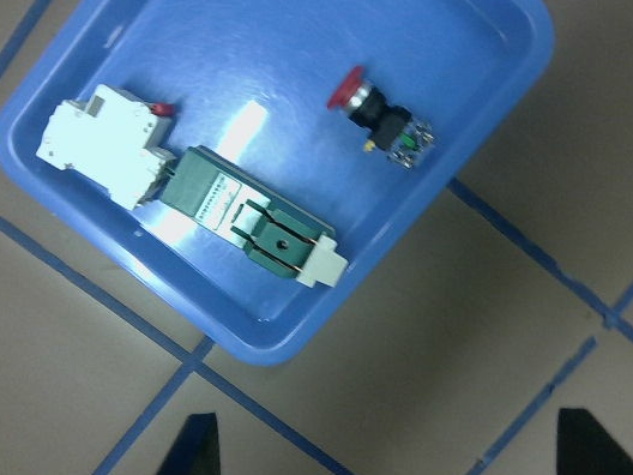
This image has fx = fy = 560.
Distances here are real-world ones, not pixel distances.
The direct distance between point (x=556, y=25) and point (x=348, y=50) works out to 155 millimeters.
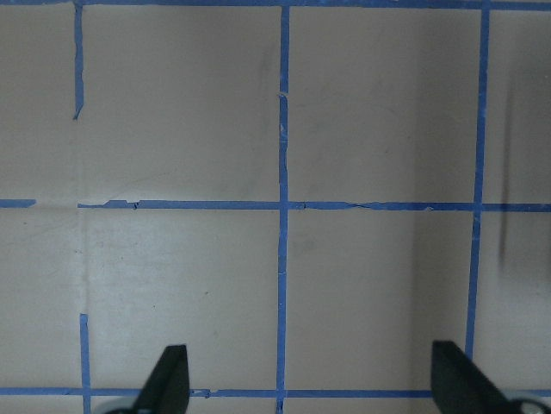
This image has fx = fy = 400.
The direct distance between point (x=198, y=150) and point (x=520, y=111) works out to 390 millimeters.
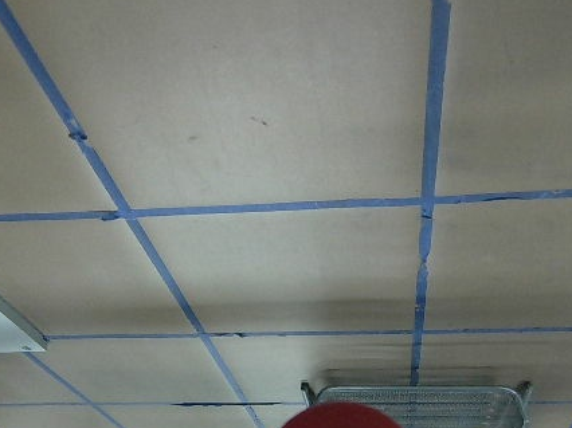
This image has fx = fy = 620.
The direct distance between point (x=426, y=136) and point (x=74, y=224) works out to 297 millimeters.
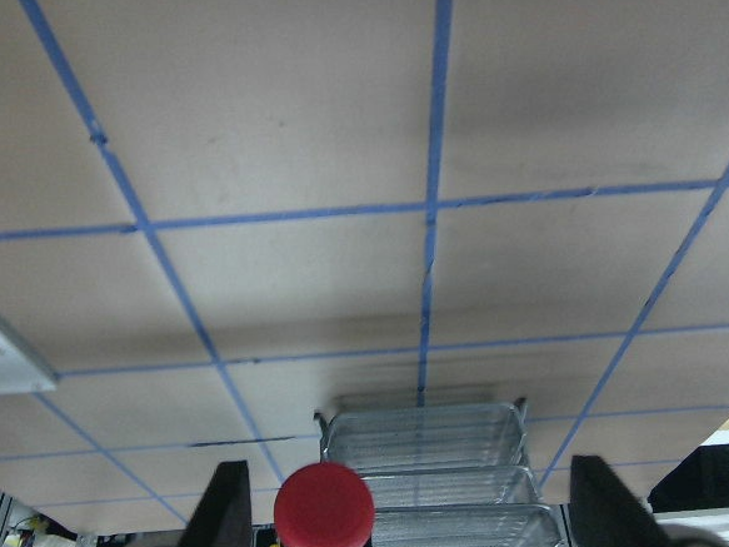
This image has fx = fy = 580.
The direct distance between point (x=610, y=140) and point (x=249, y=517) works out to 380 millimeters.
